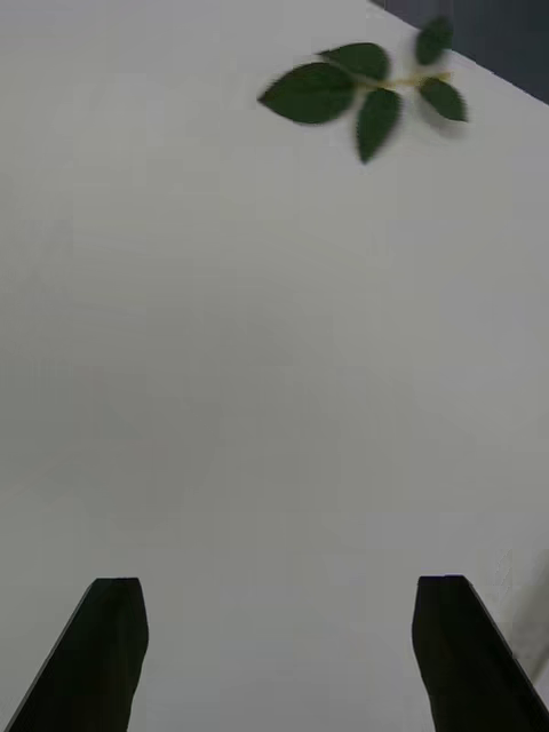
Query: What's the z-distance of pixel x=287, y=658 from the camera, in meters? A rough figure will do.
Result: About 0.35 meters.
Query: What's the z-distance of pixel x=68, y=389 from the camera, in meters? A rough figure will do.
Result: About 0.36 meters.
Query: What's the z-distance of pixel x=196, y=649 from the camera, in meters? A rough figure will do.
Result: About 0.35 meters.
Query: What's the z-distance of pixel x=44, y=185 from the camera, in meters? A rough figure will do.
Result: About 0.36 meters.
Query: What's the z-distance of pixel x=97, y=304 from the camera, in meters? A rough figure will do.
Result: About 0.36 meters.
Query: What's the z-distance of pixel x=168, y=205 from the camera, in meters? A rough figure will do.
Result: About 0.36 meters.
